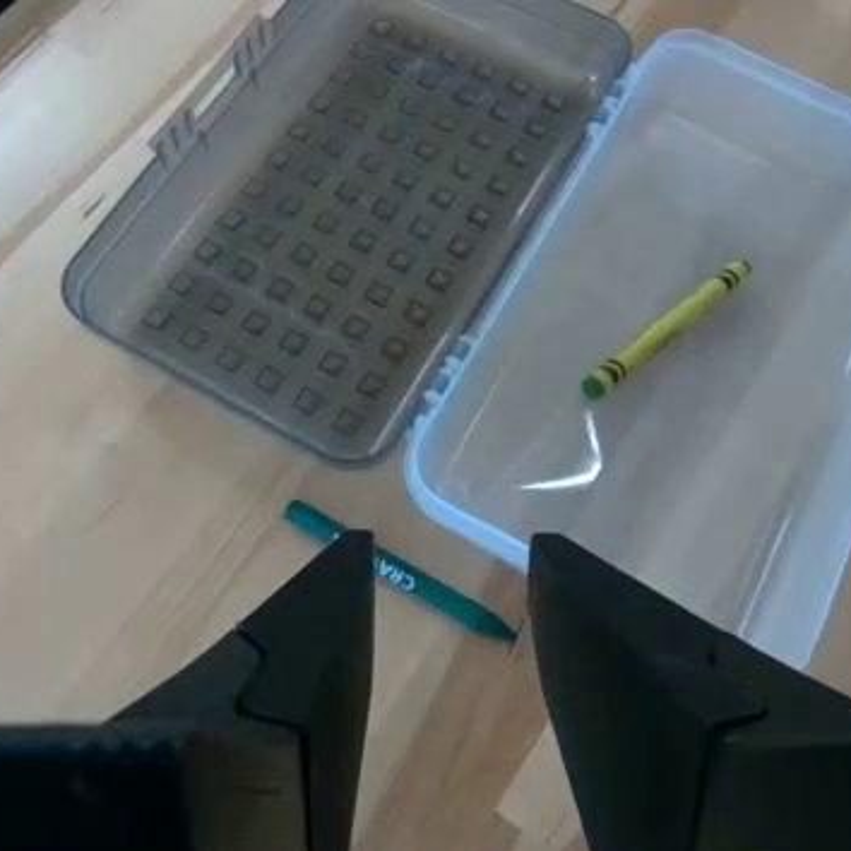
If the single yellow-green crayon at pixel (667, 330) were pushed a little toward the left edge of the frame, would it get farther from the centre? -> no
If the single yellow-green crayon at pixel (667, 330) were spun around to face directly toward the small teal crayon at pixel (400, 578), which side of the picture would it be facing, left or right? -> left
